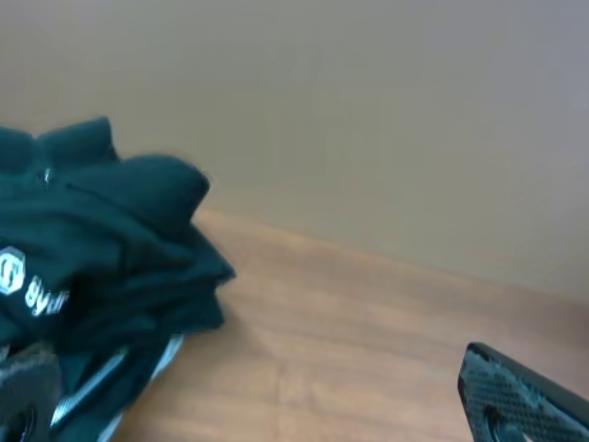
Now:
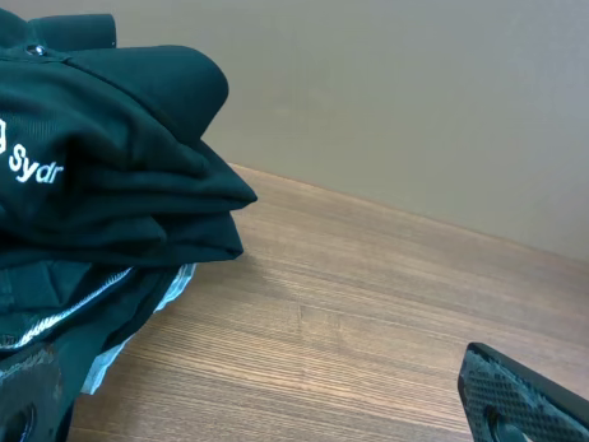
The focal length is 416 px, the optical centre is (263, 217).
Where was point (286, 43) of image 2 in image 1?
[268, 113]
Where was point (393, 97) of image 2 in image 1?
[368, 157]
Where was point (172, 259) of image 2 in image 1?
[162, 338]
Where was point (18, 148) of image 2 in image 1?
[33, 282]
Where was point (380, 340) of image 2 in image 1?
[350, 396]
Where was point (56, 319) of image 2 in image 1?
[63, 409]
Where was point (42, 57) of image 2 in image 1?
[49, 186]
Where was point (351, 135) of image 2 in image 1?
[331, 190]
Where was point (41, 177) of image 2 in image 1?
[51, 309]
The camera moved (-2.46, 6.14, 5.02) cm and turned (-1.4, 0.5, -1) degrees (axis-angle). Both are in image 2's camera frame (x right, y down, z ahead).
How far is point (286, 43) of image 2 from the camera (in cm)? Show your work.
Match in image 1: (268, 113)
Lens distortion: small
Without the rotation = (268, 113) rotated by (1.4, -0.5, 1) degrees = (266, 102)
Parallax in y = 102 - 43 = 59 px
Pixels from centre = 102 - 217 = -115 px
Depth = (focal length * move down - pixels from centre * move ahead) / parallax = (416 * 6.14 - (-115) * 5.02) / 59 = (2554.24 - (-577.3)) / 59 = 3131.54 / 59 = 53.1 cm
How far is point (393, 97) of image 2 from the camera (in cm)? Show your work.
Match in image 1: (368, 157)
Lens distortion: small
Without the rotation = (368, 157) rotated by (1.4, -0.5, 1) degrees = (366, 149)
Parallax in y = 149 - 97 = 52 px
Pixels from centre = 149 - 217 = -68 px
Depth = (focal length * move down - pixels from centre * move ahead) / parallax = (416 * 6.14 - (-68) * 5.02) / 52 = (2554.24 - (-341.36)) / 52 = 2895.6 / 52 = 55.7 cm
